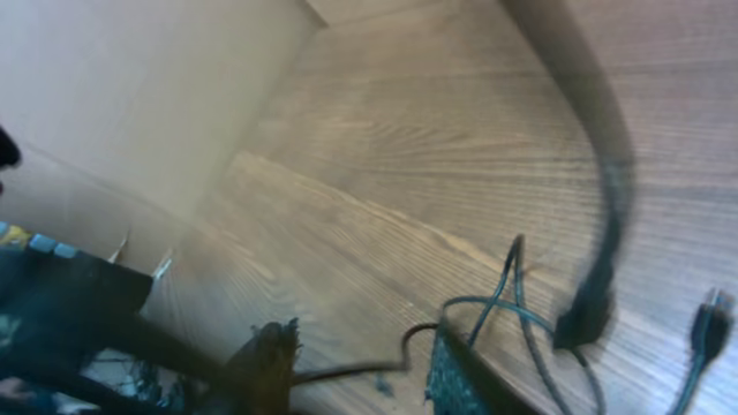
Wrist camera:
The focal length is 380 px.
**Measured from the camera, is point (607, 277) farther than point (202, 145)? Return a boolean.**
false

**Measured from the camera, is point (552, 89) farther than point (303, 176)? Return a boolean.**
false

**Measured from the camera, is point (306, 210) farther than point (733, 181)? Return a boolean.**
true

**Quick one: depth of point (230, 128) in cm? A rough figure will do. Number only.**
95

